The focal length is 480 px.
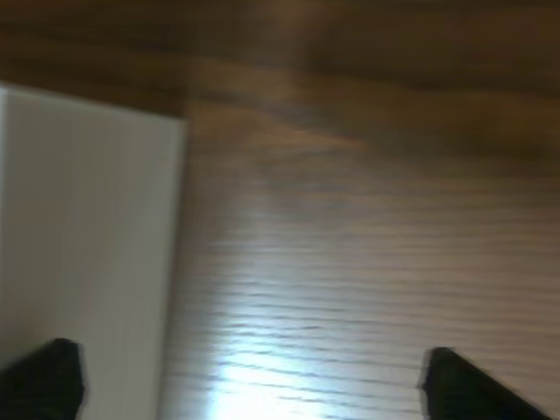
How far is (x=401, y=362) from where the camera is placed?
0.173 metres

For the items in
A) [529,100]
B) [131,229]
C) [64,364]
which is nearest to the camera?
[64,364]

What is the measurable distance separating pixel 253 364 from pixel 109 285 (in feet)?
0.242

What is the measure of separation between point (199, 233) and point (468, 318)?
0.098 meters

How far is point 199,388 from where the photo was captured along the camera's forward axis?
0.182 meters

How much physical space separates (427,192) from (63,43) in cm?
14.1

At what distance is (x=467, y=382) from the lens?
80 mm

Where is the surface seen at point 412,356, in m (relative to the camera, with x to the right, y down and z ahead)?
(0.046, 0.052, 0.173)

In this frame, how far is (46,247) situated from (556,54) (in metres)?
0.160

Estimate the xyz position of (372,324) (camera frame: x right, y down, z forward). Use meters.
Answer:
(0.032, 0.040, 0.173)

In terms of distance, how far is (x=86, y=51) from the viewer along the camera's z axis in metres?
0.172

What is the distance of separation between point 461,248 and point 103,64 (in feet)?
0.467

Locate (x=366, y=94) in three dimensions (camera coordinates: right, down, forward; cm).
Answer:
(2.9, -3.9, 16.5)

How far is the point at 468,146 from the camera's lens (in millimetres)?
164

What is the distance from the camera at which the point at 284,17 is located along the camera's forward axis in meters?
0.165

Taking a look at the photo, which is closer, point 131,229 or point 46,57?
point 131,229

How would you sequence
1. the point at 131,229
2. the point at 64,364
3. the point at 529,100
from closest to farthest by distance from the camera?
1. the point at 64,364
2. the point at 131,229
3. the point at 529,100

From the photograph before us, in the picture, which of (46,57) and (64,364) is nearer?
(64,364)

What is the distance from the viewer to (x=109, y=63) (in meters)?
0.172

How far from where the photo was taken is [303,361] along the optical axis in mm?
177

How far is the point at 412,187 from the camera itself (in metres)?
0.167

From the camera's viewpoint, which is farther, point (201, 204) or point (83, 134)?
point (201, 204)

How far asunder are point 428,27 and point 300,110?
0.162 feet
